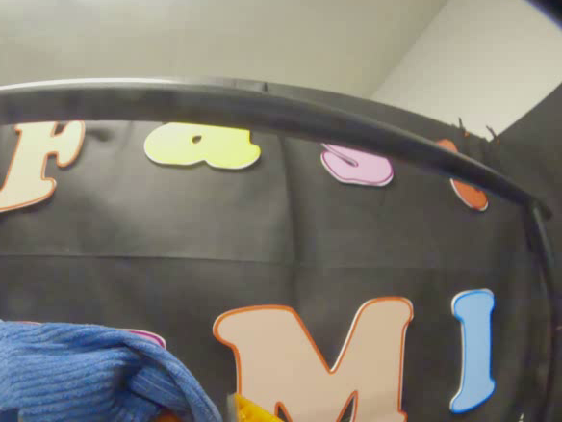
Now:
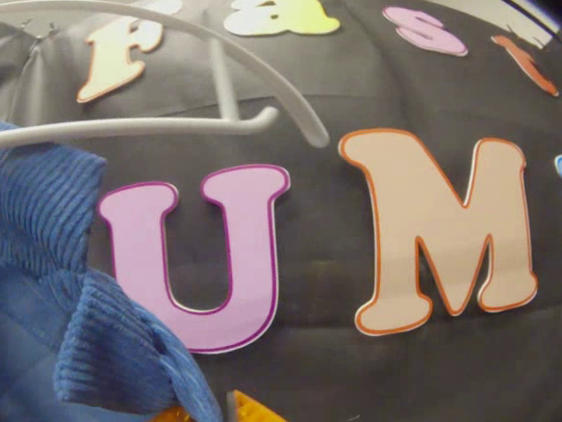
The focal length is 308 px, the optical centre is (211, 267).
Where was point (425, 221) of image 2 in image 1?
[288, 388]
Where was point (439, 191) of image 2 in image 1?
[307, 361]
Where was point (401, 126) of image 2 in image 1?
[282, 299]
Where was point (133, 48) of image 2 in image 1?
[51, 157]
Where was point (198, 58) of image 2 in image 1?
[107, 189]
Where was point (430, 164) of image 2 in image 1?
[303, 337]
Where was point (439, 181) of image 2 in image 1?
[309, 352]
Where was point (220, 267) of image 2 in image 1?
hidden
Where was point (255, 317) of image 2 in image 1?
out of view
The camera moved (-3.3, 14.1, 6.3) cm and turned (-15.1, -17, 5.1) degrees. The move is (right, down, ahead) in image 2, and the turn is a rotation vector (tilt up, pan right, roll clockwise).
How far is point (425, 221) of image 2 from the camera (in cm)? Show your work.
In image 1: (288, 388)
Lens distortion: too large to triangulate
Depth by eye ≈ 31.0 cm
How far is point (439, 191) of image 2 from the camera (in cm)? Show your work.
In image 1: (307, 361)
Lens distortion: too large to triangulate
Depth by eye ≈ 30.3 cm
